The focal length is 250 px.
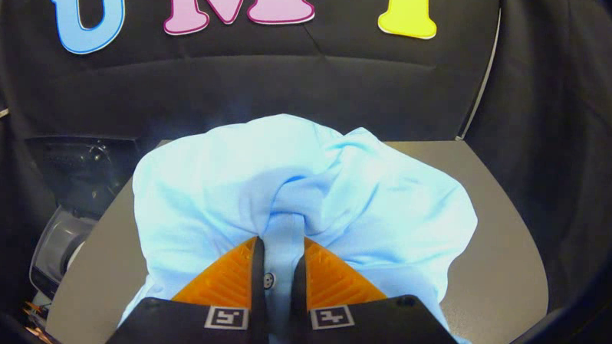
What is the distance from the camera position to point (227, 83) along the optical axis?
1.677ft

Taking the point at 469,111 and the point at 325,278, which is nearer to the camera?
the point at 325,278

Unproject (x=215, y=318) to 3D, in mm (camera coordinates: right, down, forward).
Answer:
(-28, 58, 67)

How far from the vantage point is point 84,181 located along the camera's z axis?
0.314m

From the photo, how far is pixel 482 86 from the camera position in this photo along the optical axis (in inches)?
22.27

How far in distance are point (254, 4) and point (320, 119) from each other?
0.347 m

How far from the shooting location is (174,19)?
39.2cm

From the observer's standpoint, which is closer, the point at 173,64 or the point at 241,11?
the point at 241,11

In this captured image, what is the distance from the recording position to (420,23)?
0.443 metres

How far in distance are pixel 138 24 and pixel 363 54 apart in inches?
20.99

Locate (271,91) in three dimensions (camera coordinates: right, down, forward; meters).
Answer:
(-0.076, -0.208, 0.537)

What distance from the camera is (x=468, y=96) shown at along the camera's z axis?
1.917ft

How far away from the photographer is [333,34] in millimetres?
460

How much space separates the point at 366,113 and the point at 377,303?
581 mm

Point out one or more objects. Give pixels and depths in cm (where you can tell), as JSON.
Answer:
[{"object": "black cloth wall", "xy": [261, 77], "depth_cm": 51.3}, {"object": "grey tabletop", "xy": [498, 269]}, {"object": "light blue shirt", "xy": [307, 192]}, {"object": "washing machine", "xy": [61, 238]}, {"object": "thin pale pole", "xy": [481, 93], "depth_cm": 58.4}]

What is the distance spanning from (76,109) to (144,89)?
290 millimetres

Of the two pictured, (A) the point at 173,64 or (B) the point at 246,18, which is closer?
(B) the point at 246,18

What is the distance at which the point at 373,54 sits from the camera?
1.631 ft
